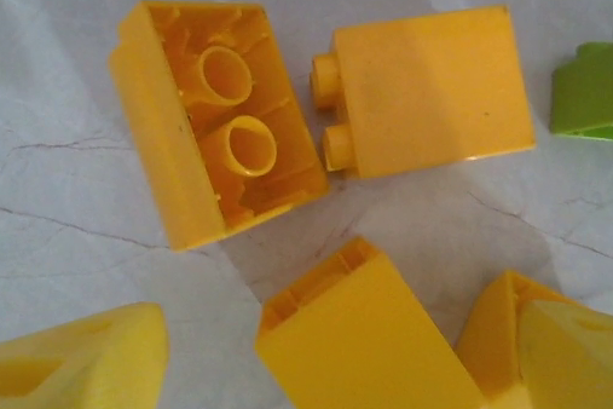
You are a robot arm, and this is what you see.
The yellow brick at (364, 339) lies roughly 0.5 cm from the fingertips.
